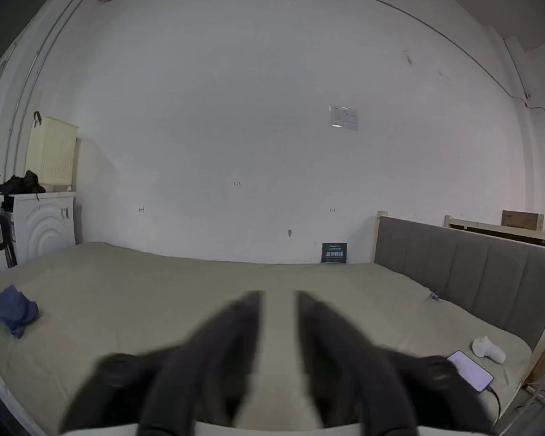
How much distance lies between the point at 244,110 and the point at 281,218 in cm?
72.1

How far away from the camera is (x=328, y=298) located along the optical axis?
29.25 inches

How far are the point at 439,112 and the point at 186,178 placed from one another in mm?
2198

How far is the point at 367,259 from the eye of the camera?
129.7 centimetres

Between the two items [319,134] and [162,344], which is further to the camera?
[319,134]

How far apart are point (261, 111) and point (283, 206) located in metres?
0.616

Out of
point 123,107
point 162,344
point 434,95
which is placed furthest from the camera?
point 434,95

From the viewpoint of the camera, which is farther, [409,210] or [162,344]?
[409,210]

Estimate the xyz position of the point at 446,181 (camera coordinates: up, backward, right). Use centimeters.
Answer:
(30.2, -130.8, 154.4)

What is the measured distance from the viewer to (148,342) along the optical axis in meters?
0.400

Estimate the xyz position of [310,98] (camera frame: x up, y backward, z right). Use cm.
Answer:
(79.4, -115.4, 24.9)

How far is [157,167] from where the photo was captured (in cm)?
112.2

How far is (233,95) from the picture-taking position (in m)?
1.112

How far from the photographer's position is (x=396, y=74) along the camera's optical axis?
1175 mm

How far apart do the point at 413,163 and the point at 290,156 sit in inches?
39.08

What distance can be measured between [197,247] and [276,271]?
51.3 centimetres

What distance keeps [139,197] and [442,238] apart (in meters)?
1.685

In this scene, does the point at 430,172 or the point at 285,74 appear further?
the point at 430,172

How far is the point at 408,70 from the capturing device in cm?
117.7

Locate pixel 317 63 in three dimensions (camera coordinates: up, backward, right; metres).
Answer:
(1.104, -1.126, 0.314)

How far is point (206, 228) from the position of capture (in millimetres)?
1185

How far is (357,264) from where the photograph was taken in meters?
1.184

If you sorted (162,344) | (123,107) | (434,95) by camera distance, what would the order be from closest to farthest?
(162,344) < (123,107) < (434,95)
